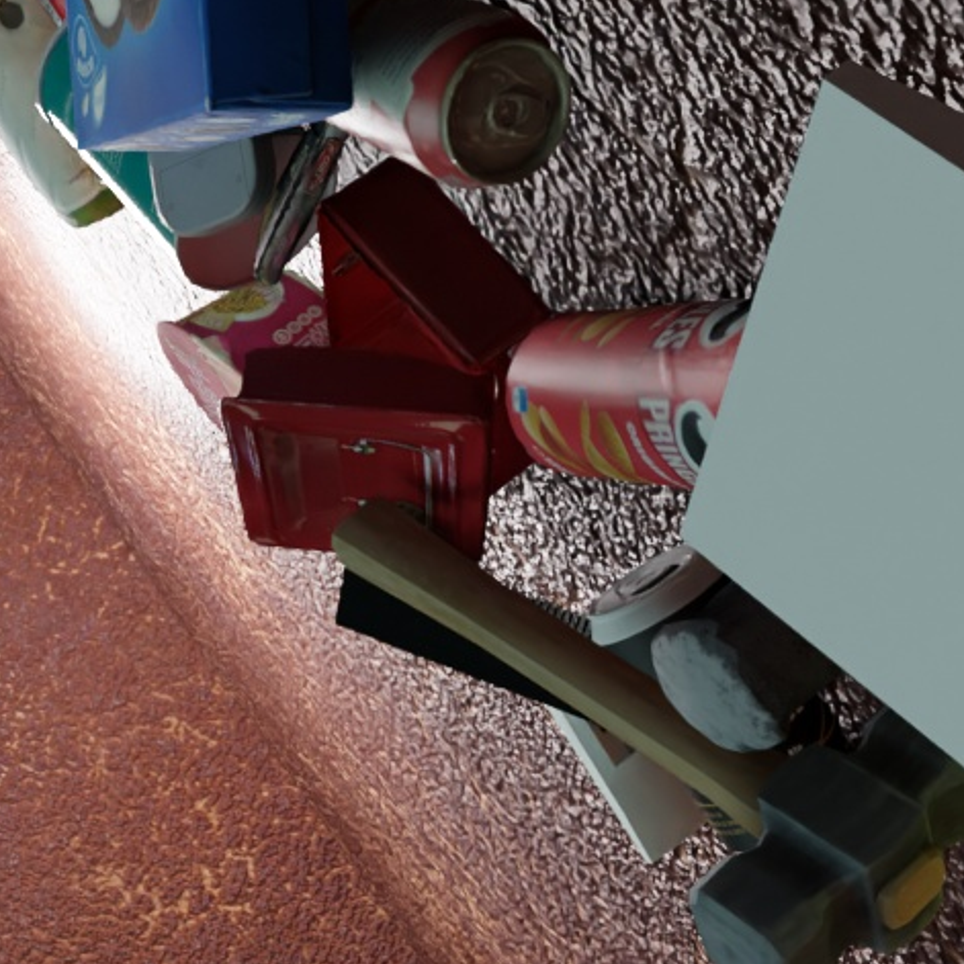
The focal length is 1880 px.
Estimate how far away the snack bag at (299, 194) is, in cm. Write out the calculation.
Edges: (328, 123), (260, 285)
True size across the view ≈ 8.1 cm
Size in pixels = √((328 − 260)² + (285 − 123)²) = 176 px
Distance = focal length × true size / size in pixels = 1880 × 8.1 / 176 = 86.5 cm
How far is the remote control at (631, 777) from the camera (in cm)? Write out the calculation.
Edges: (550, 713), (690, 837)
True size across the view ≈ 10.3 cm
Size in pixels = √((690 − 550)² + (837 − 713)²) = 187 px
Distance = focal length × true size / size in pixels = 1880 × 10.3 / 187 = 103.6 cm
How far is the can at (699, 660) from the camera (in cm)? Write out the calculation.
Edges: (631, 571), (837, 742)
True size across the view ≈ 11.8 cm
Size in pixels = √((837 − 631)² + (742 − 571)²) = 268 px
Distance = focal length × true size / size in pixels = 1880 × 11.8 / 268 = 82.8 cm
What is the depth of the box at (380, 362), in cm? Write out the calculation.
Edges: (390, 160), (390, 503)
True size across the view ≈ 16.7 cm
Size in pixels = 503 − 160 = 343 px
Distance = focal length × true size / size in pixels = 1880 × 16.7 / 343 = 91.5 cm
